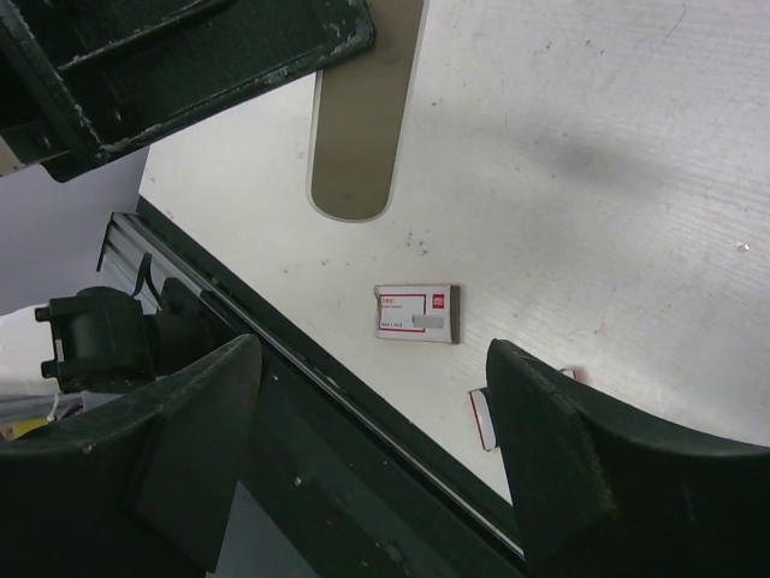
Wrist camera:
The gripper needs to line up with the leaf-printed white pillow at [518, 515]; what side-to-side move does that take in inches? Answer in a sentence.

I can't answer that: there isn't a leaf-printed white pillow in the photo.

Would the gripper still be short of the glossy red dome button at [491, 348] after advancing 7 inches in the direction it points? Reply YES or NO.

This image doesn't seem to have a glossy red dome button in it.

